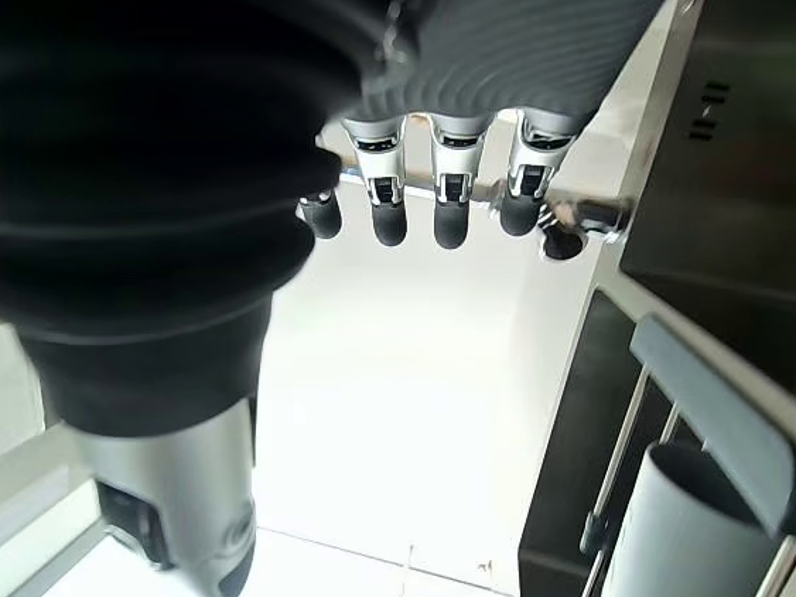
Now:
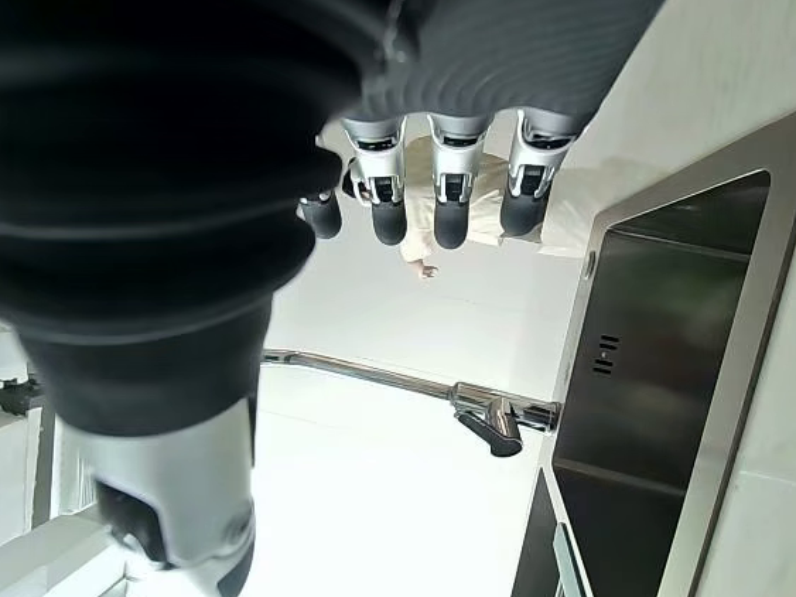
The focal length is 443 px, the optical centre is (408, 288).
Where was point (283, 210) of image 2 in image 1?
on the gripper
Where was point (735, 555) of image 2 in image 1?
out of view
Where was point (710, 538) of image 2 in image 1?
out of view
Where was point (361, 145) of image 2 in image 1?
on the gripper
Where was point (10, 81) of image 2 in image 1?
on the gripper
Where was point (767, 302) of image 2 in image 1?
out of view
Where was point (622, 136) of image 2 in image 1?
out of view
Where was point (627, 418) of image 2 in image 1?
[725, 203]
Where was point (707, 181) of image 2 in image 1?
out of view
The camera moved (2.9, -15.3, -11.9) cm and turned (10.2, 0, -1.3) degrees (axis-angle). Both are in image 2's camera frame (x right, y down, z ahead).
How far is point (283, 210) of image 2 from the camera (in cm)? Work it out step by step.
Match in image 1: it moves with the camera, so can't triangulate
Estimated depth: about 6.1 cm
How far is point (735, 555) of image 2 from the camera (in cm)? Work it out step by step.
Match in image 1: out of view, so can't triangulate
Estimated depth: about 21.3 cm
